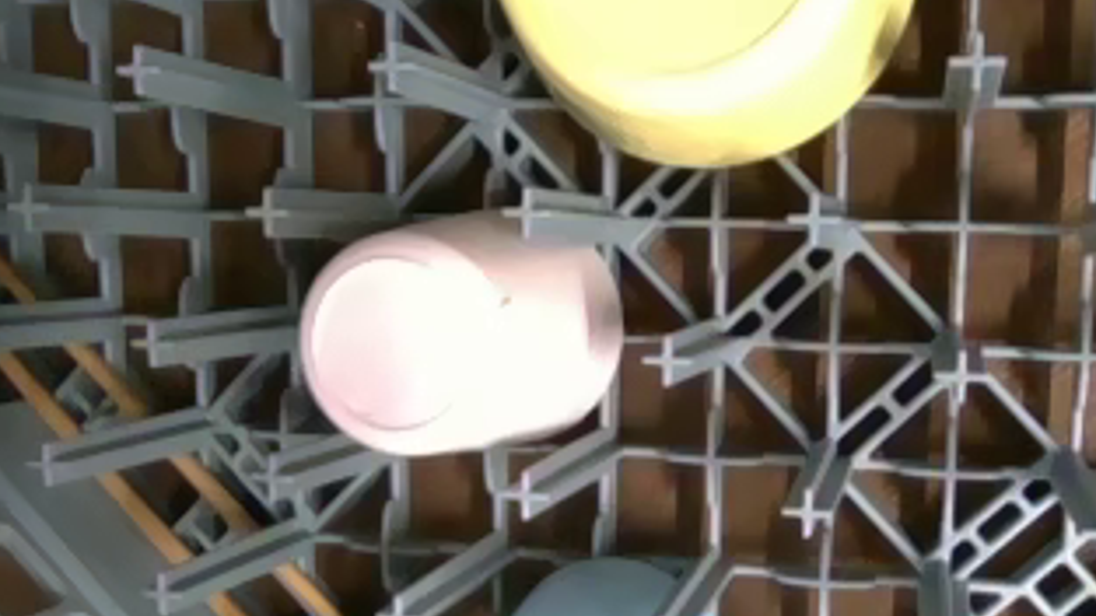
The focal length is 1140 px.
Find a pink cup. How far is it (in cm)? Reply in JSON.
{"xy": [463, 320], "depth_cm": 28.8}
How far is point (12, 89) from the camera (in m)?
0.380
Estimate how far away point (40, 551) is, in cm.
37.6
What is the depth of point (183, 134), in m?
0.396
